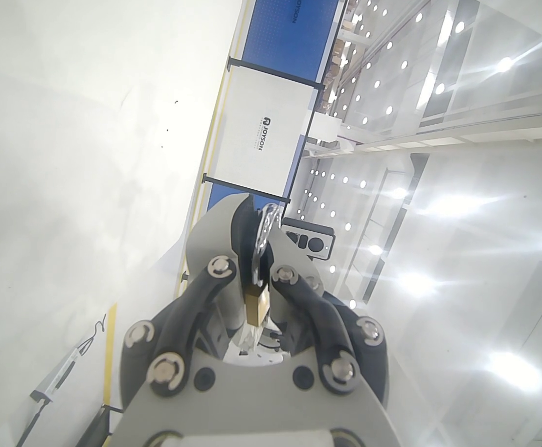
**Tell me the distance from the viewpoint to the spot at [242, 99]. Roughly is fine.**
9 ft

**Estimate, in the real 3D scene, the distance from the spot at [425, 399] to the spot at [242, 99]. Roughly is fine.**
16 ft

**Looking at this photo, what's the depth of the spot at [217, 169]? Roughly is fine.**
10 ft

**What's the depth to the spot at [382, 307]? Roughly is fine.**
16 ft

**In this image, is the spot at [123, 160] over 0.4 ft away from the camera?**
yes

